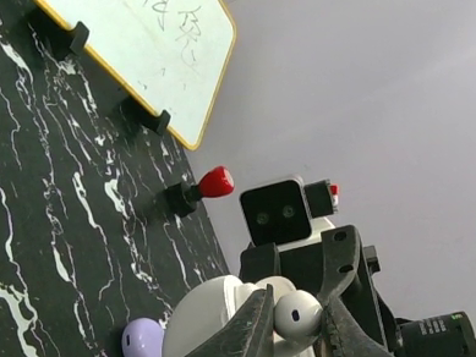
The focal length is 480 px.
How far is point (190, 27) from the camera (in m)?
0.609
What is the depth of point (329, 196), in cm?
32.4
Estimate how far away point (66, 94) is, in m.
0.447
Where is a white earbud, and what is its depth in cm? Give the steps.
Location: (299, 309)
Edge pixels: (298, 291), (298, 352)
Size in the image = 352 - 291 = 61 px
True size ~ 1.9 cm
Depth = focal length * true size / size in the image = 480 * 1.9 / 61 = 15.0 cm
